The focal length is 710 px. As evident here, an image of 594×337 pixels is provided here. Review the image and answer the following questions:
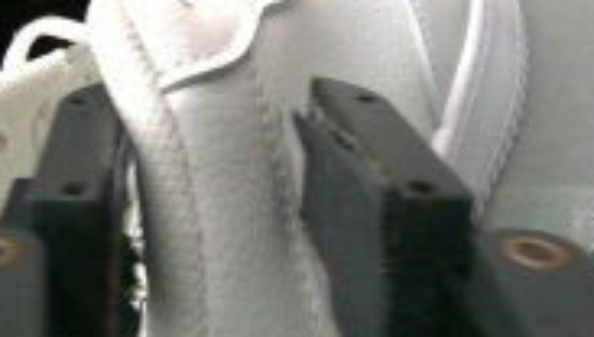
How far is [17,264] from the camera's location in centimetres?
6.6

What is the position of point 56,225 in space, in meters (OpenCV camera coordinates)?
(-0.026, 0.006, 0.074)

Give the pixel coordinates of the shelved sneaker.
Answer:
[235, 179]

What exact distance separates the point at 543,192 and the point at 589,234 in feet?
0.050

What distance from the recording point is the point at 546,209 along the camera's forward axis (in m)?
0.175

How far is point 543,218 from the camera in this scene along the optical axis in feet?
0.569

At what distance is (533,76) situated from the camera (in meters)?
0.198

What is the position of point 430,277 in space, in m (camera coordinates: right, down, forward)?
(0.014, 0.011, 0.081)

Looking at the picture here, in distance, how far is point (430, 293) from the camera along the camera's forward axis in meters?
0.082

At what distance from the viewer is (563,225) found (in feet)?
0.558

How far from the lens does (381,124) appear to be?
94 millimetres

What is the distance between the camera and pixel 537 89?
7.69 inches

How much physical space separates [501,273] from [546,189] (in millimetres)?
112

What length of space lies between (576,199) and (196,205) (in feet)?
0.355
